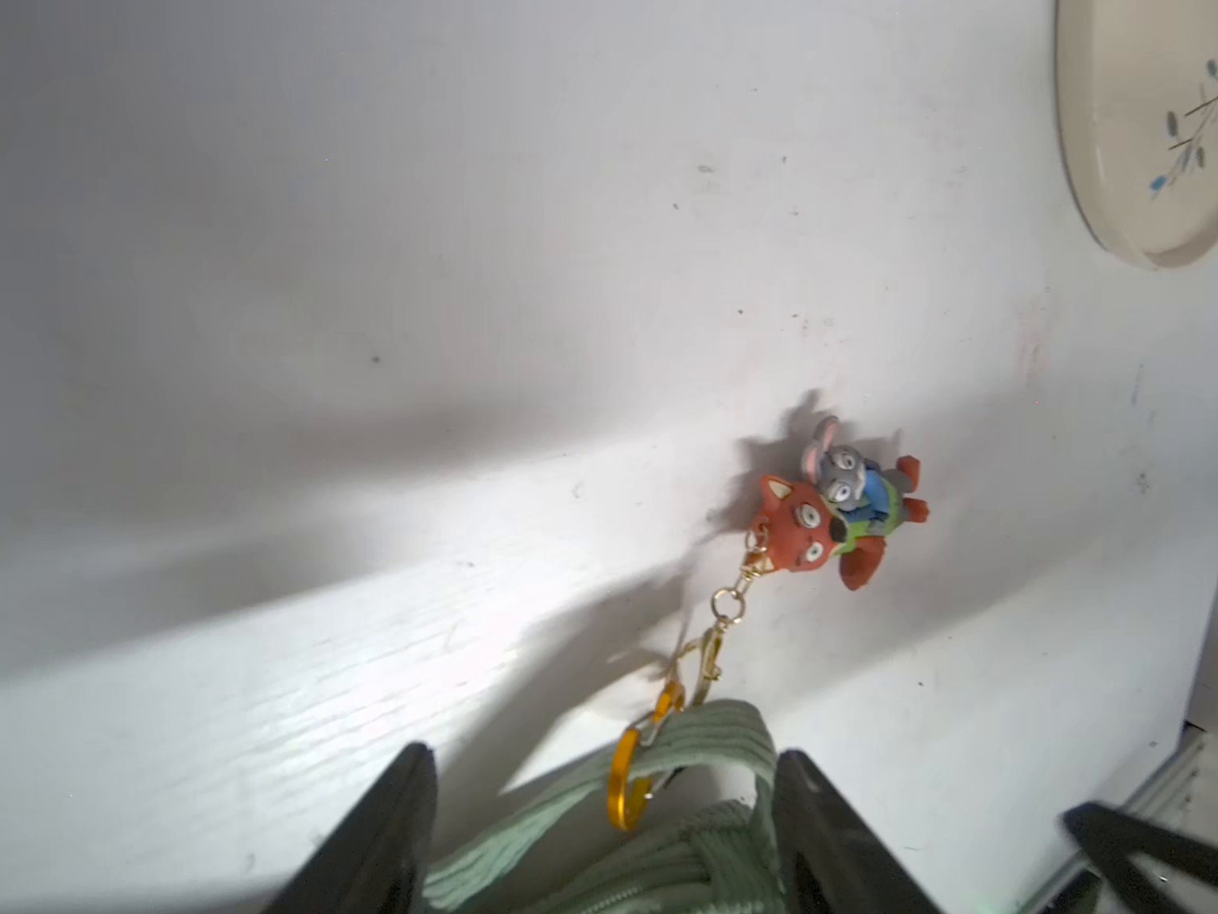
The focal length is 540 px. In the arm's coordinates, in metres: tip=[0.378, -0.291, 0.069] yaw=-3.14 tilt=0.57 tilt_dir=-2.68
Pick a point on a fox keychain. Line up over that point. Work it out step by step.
Fox keychain: at (828, 515)
Going straight down, the gripper lands at: (509, 631)
Error right in the image ≈ 0.091 m
Error up in the image ≈ 0.022 m
Image right, in the arm's axes = (cos(yaw), sin(yaw)) = (cos(-3.14), sin(-3.14)) = (-1.000, -0.002)
Image up, in the arm's axes = (-sin(yaw), cos(yaw)) = (0.002, -1.000)
Move = error right × image right + error up × image up = 0.091 × (-1.000, -0.002) + 0.022 × (0.002, -1.000) = (-0.091, -0.022) m
Goal = tip + move = (0.378, -0.291) + (-0.091, -0.022) = (0.287, -0.313) m
Distance to move = √((-0.091)² + (-0.022)²) = 0.094 m
Lined up before the move (within 0.02 m)? 0.094 ≥ 0.02, so no
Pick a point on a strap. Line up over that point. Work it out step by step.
Strap: at (690, 733)
Going straight down, the gripper lands at: (509, 631)
Error right in the image ≈ 0.044 m
Error up in the image ≈ -0.032 m
Image right, in the arm's axes = (cos(yaw), sin(yaw)) = (cos(-3.14), sin(-3.14)) = (-1.000, -0.002)
Image up, in the arm's axes = (-sin(yaw), cos(yaw)) = (0.002, -1.000)
Move = error right × image right + error up × image up = 0.044 × (-1.000, -0.002) + (-0.032) × (0.002, -1.000) = (-0.044, 0.032) m
Goal = tip + move = (0.378, -0.291) + (-0.044, 0.032) = (0.334, -0.259) m
Distance to move = √((-0.044)² + 0.032²) = 0.054 m
Lined up before the move (within 0.02 m)? 0.054 ≥ 0.02, so no
